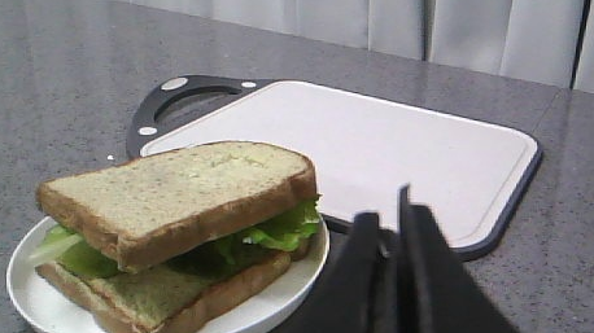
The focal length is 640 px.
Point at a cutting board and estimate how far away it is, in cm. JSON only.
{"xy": [466, 169], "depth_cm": 55.0}
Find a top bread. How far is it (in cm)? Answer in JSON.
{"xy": [145, 209], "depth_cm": 34.2}
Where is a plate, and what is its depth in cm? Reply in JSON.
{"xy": [59, 321], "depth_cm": 34.9}
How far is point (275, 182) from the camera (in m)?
0.38
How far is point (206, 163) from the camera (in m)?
0.41
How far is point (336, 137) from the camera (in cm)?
59.4
